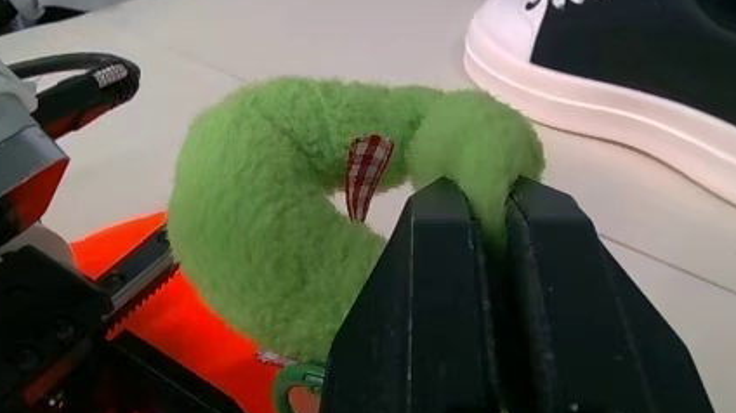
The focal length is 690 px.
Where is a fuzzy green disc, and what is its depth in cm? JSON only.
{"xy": [299, 196], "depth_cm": 10.3}
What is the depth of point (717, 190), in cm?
33.6
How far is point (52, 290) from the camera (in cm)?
15.6
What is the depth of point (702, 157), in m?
0.34
